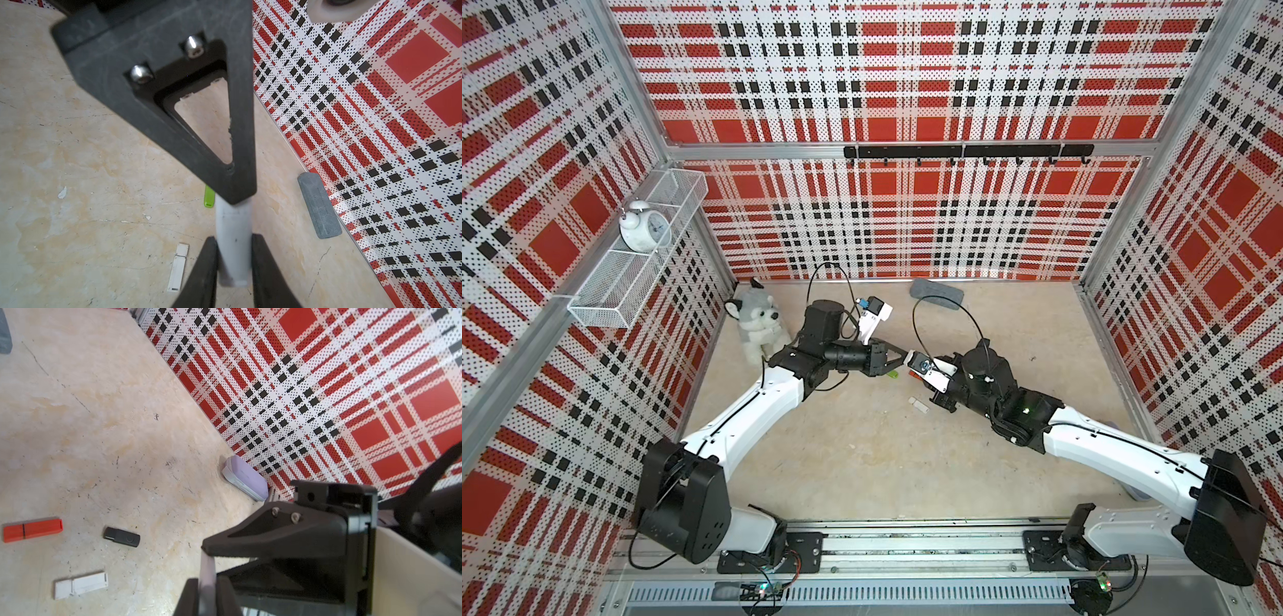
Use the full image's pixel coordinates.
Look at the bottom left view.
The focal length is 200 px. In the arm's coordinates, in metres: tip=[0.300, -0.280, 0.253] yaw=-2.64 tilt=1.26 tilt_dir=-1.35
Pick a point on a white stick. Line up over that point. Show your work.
White stick: at (81, 584)
Spot straight below the gripper: (206, 588)
Error right in the image ≈ -0.003 m
Error up in the image ≈ 0.040 m
Image right, in the arm's axes = (cos(yaw), sin(yaw)) = (cos(-2.64), sin(-2.64)) = (-0.877, -0.481)
Image up, in the arm's axes = (-sin(yaw), cos(yaw)) = (0.481, -0.877)
Move = error right × image right + error up × image up = -0.003 × (-0.877, -0.481) + 0.040 × (0.481, -0.877) = (0.022, -0.034) m
Target = tip + move = (0.300, -0.280) + (0.022, -0.034) = (0.322, -0.314) m
Distance to move = √(0.022² + (-0.034)²) = 0.040 m
Lined up before moving (within 0.02 m)? 0.040 ≥ 0.02, so no
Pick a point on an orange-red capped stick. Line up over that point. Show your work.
Orange-red capped stick: at (33, 529)
Spot straight below the gripper: (206, 588)
Error right in the image ≈ -0.076 m
Error up in the image ≈ 0.085 m
Image right, in the arm's axes = (cos(yaw), sin(yaw)) = (cos(-2.64), sin(-2.64)) = (-0.877, -0.481)
Image up, in the arm's axes = (-sin(yaw), cos(yaw)) = (0.481, -0.877)
Move = error right × image right + error up × image up = -0.076 × (-0.877, -0.481) + 0.085 × (0.481, -0.877) = (0.108, -0.038) m
Target = tip + move = (0.300, -0.280) + (0.108, -0.038) = (0.408, -0.318) m
Distance to move = √(0.108² + (-0.038)²) = 0.114 m
Lined up before moving (within 0.02 m)? 0.114 ≥ 0.02, so no
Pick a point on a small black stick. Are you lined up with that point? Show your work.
Small black stick: at (122, 537)
Spot straight below the gripper: (206, 588)
Error right in the image ≈ 0.030 m, ignoring height (the point only appears left of the landing spot because of the viewpoint)
Error up in the image ≈ 0.105 m
Image right, in the arm's axes = (cos(yaw), sin(yaw)) = (cos(-2.64), sin(-2.64)) = (-0.877, -0.481)
Image up, in the arm's axes = (-sin(yaw), cos(yaw)) = (0.481, -0.877)
Move = error right × image right + error up × image up = 0.030 × (-0.877, -0.481) + 0.105 × (0.481, -0.877) = (0.024, -0.107) m
Target = tip + move = (0.300, -0.280) + (0.024, -0.107) = (0.324, -0.387) m
Distance to move = √(0.024² + (-0.107)²) = 0.110 m
Lined up (within 0.02 m)? 0.110 ≥ 0.02, so no
